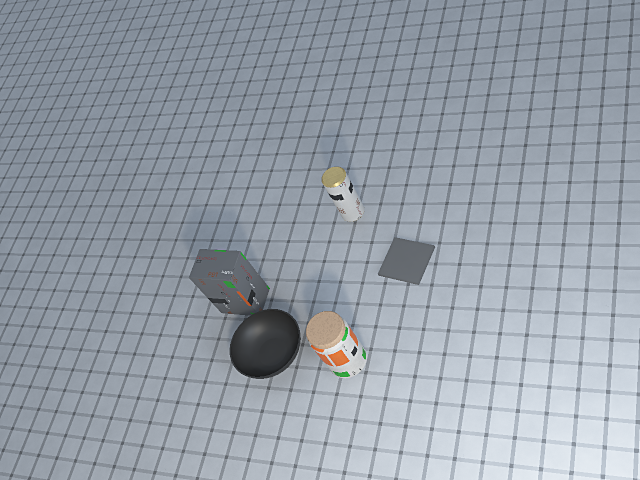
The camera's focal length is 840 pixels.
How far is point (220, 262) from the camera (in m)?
1.66
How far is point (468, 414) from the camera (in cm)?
147.6
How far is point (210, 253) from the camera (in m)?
1.68
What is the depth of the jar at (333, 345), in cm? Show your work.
True size ~ 7.6 cm
Edge pixels: (319, 356), (353, 332)
Size in the image = sqrt((353 - 319)**2 + (356 - 332)**2) = 42 px
Distance from the camera = focal length * true size / size in the image = 840 * 7.6 / 42 = 152.0 cm
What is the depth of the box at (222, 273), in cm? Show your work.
True size ~ 17.2 cm
Edge pixels: (200, 249), (257, 311)
Size in the image = sqrt((257 - 200)**2 + (311 - 249)**2) = 84 px
Distance from the camera = focal length * true size / size in the image = 840 * 17.2 / 84 = 172.0 cm
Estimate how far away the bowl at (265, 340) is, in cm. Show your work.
True size ~ 14.0 cm
Edge pixels: (265, 309), (265, 378)
Size in the image = 378 - 309 = 69 px
Distance from the camera = focal length * true size / size in the image = 840 * 14.0 / 69 = 170.4 cm
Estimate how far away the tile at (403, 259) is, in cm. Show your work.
True size ~ 8.7 cm
Edge pixels: (386, 255), (426, 265)
Size in the image = sqrt((426 - 386)**2 + (265 - 255)**2) = 41 px
Distance from the camera = focal length * true size / size in the image = 840 * 8.7 / 41 = 178.2 cm
